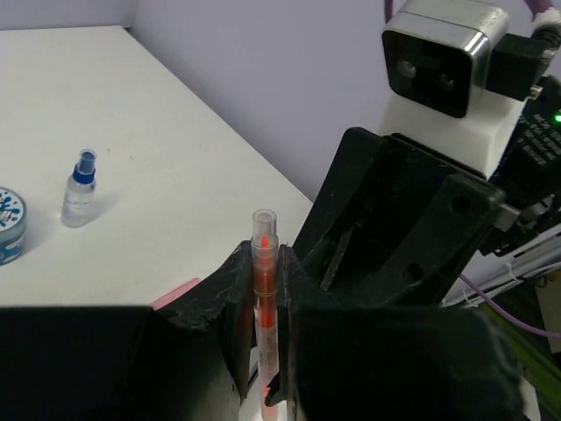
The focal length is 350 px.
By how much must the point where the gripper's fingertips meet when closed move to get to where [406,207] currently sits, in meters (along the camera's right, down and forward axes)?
(0.066, -0.020, 0.015)

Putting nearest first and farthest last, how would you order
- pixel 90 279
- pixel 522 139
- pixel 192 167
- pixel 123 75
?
1. pixel 522 139
2. pixel 90 279
3. pixel 192 167
4. pixel 123 75

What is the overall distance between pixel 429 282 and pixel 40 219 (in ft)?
1.56

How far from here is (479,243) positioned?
0.15 metres

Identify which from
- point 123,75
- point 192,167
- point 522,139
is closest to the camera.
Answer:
point 522,139

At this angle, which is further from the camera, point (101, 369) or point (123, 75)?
point (123, 75)

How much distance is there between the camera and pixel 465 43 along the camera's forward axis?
4.93 inches

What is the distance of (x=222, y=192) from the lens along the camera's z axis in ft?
2.12

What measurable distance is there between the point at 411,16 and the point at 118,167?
0.52 meters

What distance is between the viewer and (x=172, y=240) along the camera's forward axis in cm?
52.7

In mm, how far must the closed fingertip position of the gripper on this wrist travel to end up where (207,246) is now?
423

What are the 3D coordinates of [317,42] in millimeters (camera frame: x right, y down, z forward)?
(73, -335, 671)

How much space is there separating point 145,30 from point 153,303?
2.282ft

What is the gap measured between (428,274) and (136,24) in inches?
37.01

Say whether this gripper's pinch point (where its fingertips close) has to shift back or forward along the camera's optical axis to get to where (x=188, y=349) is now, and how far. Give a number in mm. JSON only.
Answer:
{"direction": "back", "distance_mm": 102}

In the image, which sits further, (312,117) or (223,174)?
(312,117)

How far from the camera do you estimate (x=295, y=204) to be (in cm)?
74.6

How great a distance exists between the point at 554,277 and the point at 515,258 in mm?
3792

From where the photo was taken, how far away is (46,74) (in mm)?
588

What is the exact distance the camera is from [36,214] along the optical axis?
441 millimetres

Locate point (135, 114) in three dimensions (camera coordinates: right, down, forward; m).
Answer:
(-0.275, -0.188, 0.648)

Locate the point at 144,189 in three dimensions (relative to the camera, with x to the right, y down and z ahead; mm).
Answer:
(-221, -40, 556)

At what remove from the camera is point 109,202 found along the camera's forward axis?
0.51 meters

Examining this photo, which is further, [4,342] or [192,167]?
[192,167]

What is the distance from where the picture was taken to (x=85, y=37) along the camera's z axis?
0.70m

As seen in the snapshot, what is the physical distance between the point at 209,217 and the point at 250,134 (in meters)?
0.31

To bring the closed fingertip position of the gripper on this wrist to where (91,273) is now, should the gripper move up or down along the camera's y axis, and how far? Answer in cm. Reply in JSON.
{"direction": "down", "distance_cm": 5.9}
